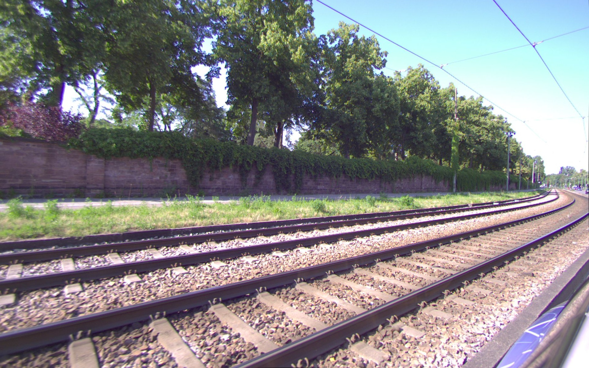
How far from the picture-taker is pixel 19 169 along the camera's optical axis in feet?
35.8

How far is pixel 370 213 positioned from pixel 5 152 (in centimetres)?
1332

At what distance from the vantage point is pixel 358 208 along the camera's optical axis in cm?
1235

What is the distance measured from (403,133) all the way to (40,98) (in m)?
36.1

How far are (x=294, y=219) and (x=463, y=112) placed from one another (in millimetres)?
46118

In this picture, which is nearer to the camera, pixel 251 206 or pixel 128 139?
pixel 251 206

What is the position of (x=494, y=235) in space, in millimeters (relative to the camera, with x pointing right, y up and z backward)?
(5907, -1544, -8840)

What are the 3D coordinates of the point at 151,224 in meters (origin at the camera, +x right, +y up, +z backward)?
(-3.19, -0.97, -6.97)

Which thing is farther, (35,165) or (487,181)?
(487,181)

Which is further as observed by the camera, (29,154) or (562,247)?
(29,154)

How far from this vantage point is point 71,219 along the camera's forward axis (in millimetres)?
6761

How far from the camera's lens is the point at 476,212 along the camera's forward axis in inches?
621

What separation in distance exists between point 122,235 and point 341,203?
380 inches

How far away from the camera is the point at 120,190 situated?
13124 mm

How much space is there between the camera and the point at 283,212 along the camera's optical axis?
10.0 metres

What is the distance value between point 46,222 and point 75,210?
197cm

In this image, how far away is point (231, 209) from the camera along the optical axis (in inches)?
382

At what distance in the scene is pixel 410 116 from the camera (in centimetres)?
3752

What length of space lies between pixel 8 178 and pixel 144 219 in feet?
24.3

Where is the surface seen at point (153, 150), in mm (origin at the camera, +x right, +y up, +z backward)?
(-6222, 1311, -13794)

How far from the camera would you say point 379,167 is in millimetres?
25962

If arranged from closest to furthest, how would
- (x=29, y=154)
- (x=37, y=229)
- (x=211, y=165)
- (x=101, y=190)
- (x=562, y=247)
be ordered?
(x=37, y=229)
(x=562, y=247)
(x=29, y=154)
(x=101, y=190)
(x=211, y=165)

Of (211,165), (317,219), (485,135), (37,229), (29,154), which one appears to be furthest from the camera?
(485,135)
